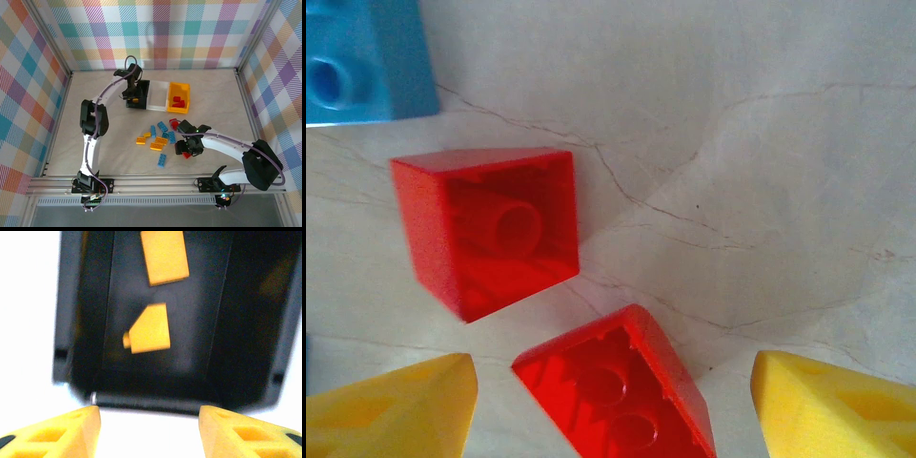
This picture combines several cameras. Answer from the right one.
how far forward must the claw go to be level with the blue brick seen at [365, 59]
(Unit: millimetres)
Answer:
9 millimetres
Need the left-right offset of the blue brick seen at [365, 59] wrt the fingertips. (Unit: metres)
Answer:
Left by 0.047 metres
